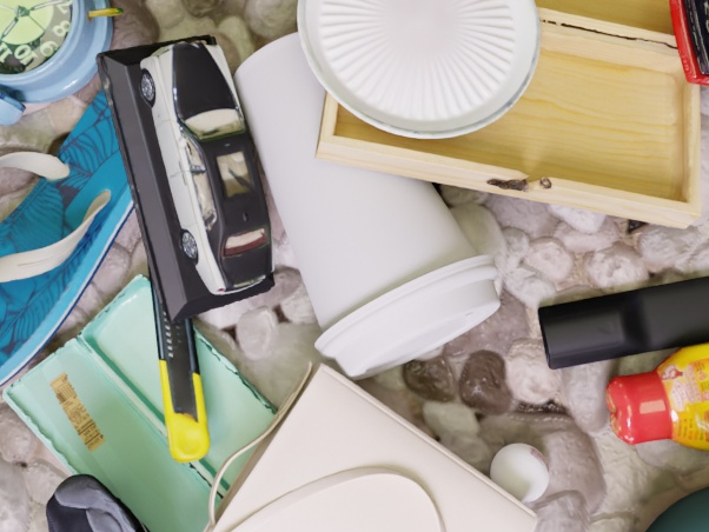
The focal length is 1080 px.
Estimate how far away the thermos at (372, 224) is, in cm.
73.6
